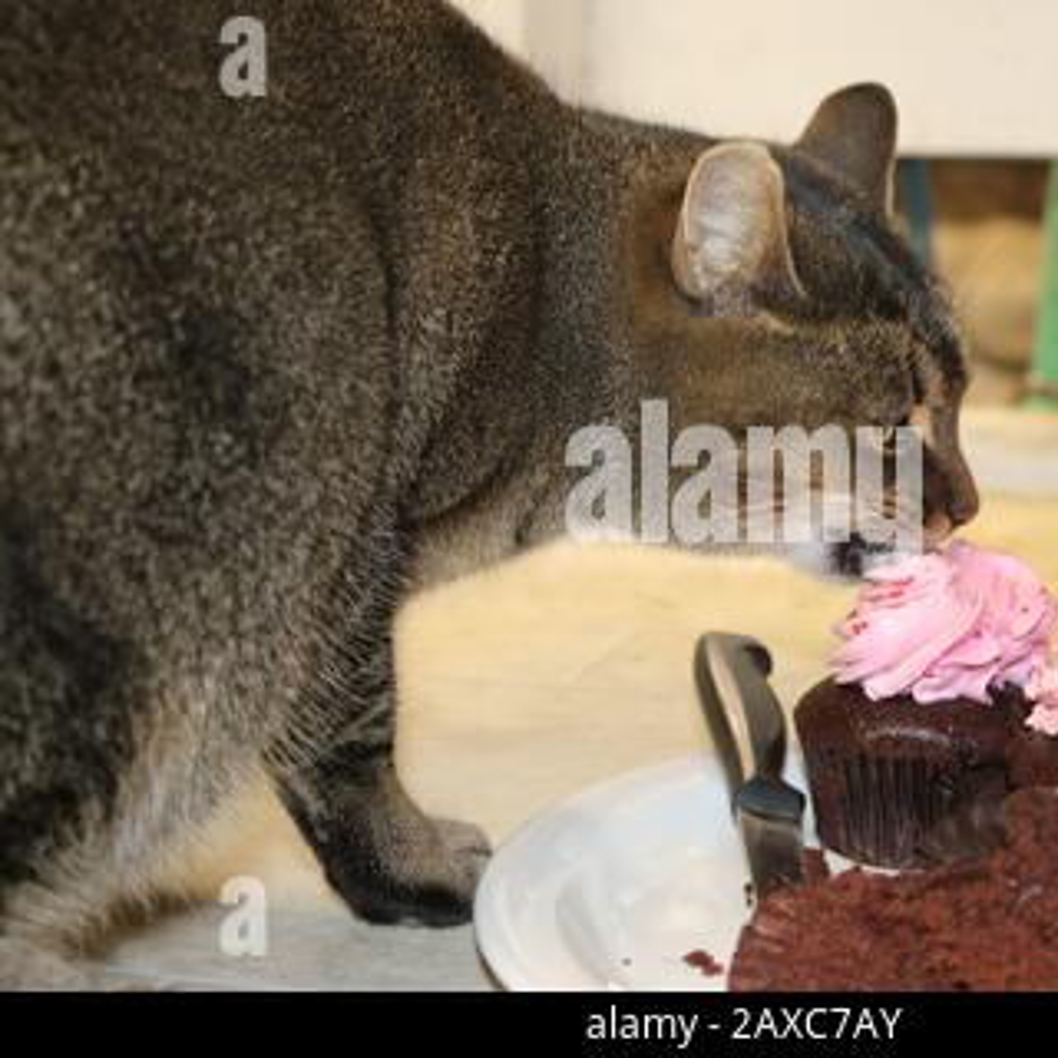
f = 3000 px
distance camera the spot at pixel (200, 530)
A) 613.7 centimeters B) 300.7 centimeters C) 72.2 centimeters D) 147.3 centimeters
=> C
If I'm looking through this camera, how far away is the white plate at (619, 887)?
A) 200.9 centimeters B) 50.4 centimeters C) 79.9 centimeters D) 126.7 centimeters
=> C
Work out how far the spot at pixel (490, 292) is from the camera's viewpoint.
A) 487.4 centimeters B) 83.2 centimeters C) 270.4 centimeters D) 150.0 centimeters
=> B
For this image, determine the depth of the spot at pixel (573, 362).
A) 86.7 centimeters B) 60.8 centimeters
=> A
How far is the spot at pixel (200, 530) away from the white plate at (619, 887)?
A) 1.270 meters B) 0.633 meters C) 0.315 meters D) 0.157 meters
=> D
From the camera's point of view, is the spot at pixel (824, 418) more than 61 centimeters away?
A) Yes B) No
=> A
